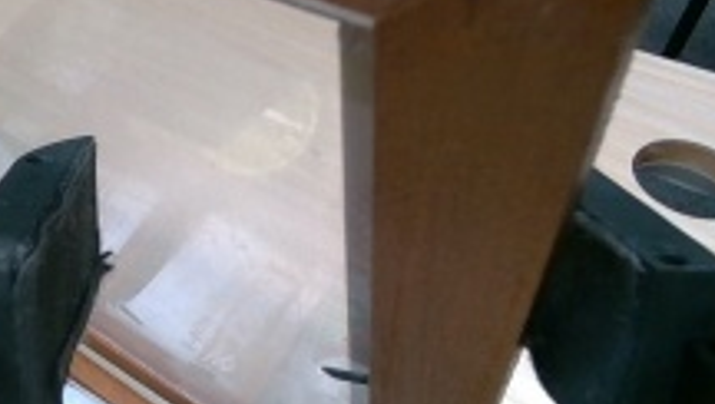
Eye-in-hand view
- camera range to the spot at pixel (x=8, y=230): 3 inches
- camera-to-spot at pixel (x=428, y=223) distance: 3 inches
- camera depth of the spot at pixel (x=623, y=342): 3 inches
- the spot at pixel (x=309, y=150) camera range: 3 inches
